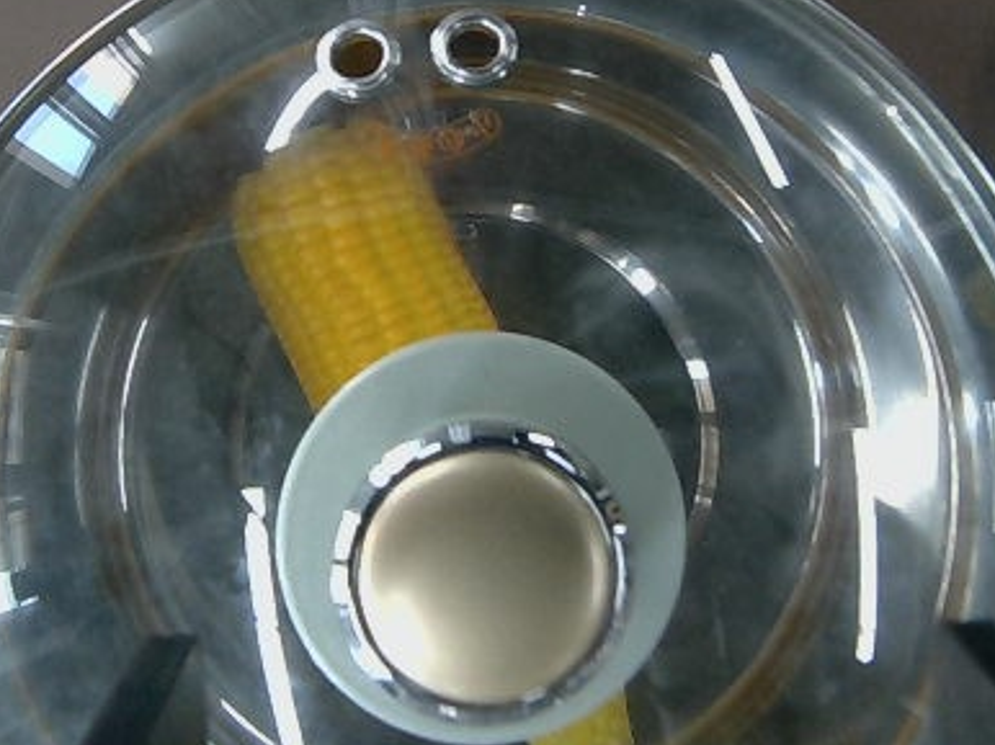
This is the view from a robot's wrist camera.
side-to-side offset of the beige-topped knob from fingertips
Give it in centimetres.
0.9 centimeters to the left.
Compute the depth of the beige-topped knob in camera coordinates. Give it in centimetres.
16.6 centimeters.
